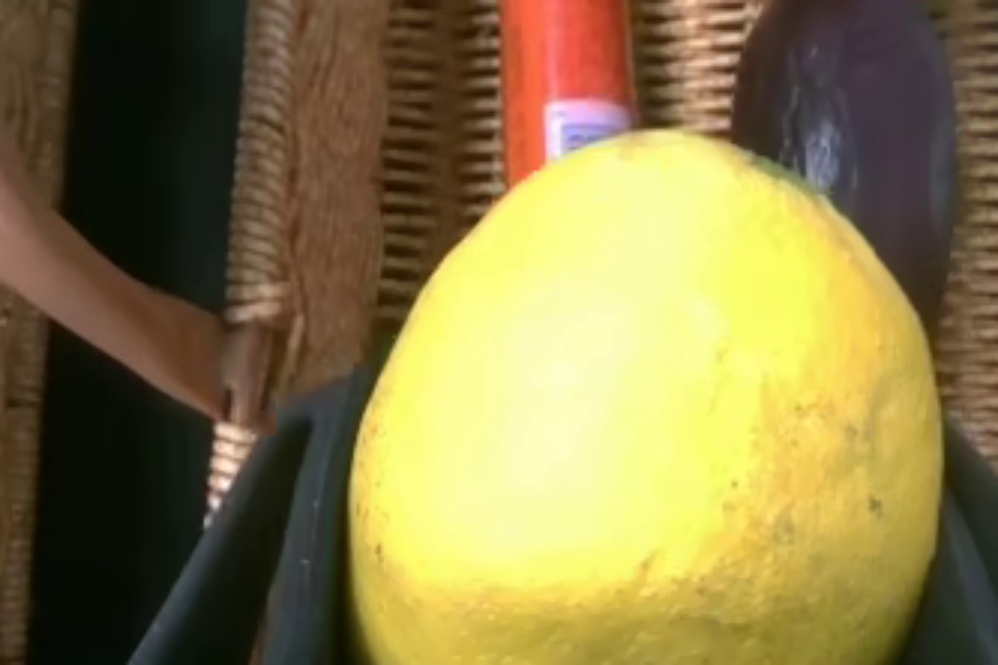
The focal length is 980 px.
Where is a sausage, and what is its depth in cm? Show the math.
Location: (564, 28)
Edges: (504, 46), (627, 44)
Size in the image = sqrt((627 - 504)**2 + (46 - 44)**2) = 123 px
Actual size ~ 2.6 cm
Depth = focal length * actual size / size in the image = 980 * 2.6 / 123 = 20.7 cm
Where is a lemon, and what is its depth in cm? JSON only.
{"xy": [627, 492], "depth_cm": 8.5}
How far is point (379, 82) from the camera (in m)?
0.215
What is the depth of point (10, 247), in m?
0.123
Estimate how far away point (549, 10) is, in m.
0.201
